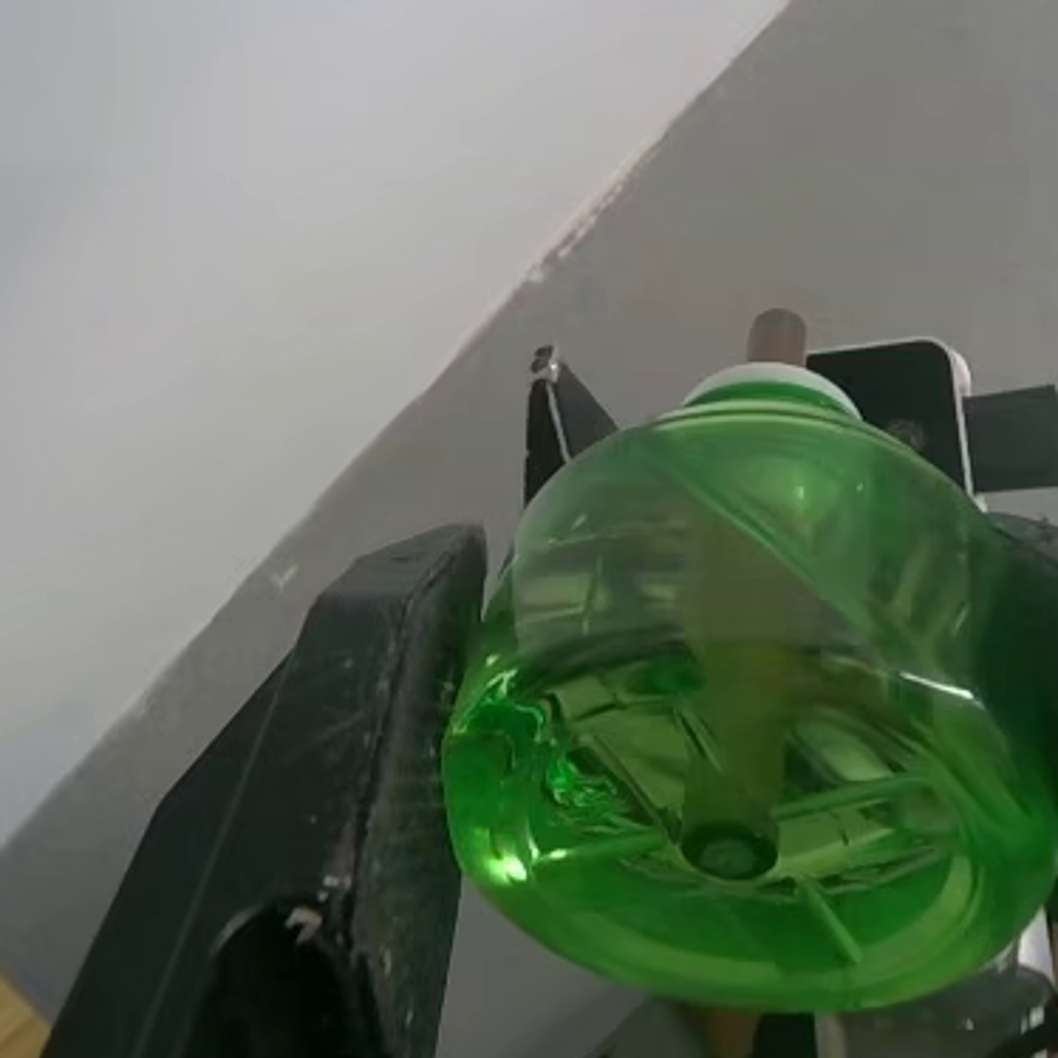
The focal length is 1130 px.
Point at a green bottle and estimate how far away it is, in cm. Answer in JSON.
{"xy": [736, 782], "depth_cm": 8.3}
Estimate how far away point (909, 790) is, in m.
0.081
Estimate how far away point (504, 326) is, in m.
0.749
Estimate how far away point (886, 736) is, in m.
0.079
